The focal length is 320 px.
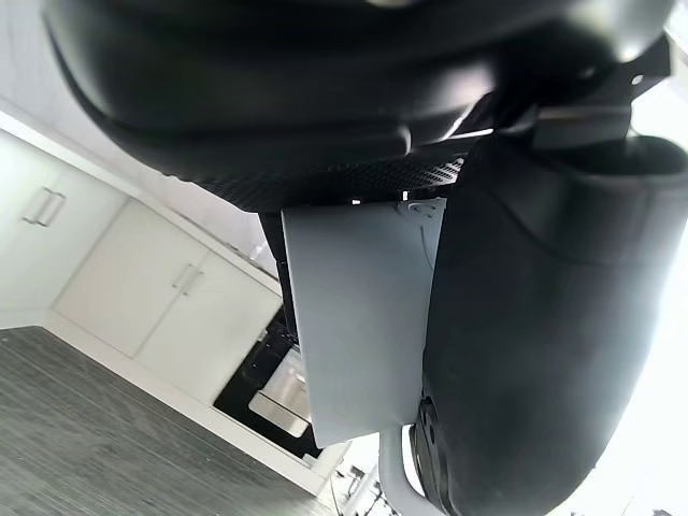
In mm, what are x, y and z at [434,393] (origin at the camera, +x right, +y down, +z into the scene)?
(19, 31, 81)

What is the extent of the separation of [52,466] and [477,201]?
132.0 centimetres

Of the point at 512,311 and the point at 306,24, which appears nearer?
the point at 306,24

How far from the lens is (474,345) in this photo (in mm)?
68

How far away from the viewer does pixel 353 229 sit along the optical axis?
0.082 meters

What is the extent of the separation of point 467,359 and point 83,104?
0.271ft

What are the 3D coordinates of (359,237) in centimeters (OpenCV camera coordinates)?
(0.0, -0.9, 8.2)

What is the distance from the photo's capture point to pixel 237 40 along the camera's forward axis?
4.2 centimetres

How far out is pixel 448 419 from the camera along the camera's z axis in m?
0.078

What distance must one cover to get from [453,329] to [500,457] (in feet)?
0.095

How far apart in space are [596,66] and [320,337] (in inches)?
2.84

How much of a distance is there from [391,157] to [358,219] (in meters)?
0.025

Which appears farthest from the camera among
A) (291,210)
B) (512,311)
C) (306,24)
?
(291,210)

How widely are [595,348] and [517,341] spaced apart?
1.2cm

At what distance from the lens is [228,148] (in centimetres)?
5.3

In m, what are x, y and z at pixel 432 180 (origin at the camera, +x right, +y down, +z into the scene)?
(0.018, -0.023, 0.080)

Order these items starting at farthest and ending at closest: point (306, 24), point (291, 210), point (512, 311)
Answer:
point (291, 210), point (512, 311), point (306, 24)

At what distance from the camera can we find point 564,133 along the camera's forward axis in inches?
1.98

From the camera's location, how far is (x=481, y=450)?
0.072 m

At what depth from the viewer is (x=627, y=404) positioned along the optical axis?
0.061 m

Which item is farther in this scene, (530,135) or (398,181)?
(398,181)

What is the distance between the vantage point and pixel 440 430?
80mm

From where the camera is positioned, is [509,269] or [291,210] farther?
[291,210]
